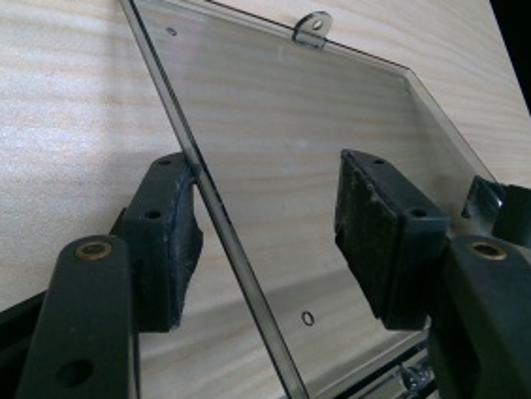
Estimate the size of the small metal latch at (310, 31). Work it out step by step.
Physical size ≈ 1.4 cm
Edge pixels: (307, 43), (317, 11)
Size in the image = √((317 - 307)² + (43 - 11)²) = 34 px
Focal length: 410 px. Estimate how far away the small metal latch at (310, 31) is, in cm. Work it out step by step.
Distance = focal length × physical size / size in the image = 410 × 1.4 / 34 = 16.9 cm
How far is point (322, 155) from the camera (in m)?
0.165
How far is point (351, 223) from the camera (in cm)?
9.8
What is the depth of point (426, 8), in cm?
30.6
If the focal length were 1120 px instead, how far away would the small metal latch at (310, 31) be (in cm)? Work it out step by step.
Distance = focal length × physical size / size in the image = 1120 × 1.4 / 34 = 46.1 cm
